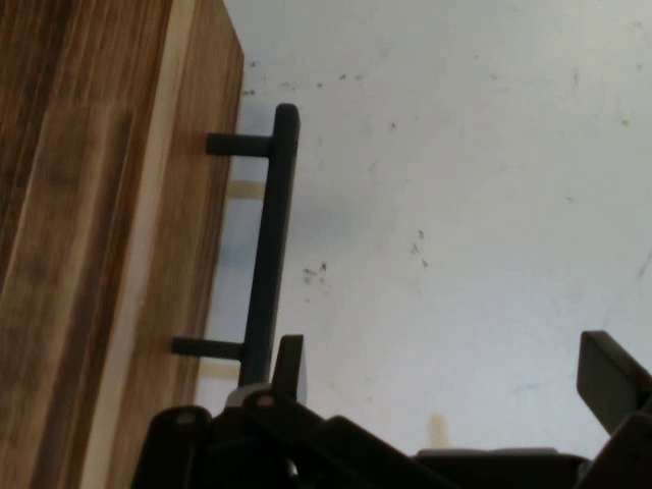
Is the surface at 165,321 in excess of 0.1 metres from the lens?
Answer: Yes
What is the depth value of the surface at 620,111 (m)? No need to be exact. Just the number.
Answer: 0.43
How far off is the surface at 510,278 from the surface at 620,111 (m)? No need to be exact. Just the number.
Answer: 0.14
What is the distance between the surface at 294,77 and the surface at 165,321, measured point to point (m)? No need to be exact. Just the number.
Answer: 0.22
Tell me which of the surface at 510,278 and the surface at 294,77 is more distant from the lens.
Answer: surface at 294,77
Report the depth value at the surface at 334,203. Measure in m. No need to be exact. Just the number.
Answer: 0.43
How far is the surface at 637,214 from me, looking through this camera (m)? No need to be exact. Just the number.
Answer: 0.40
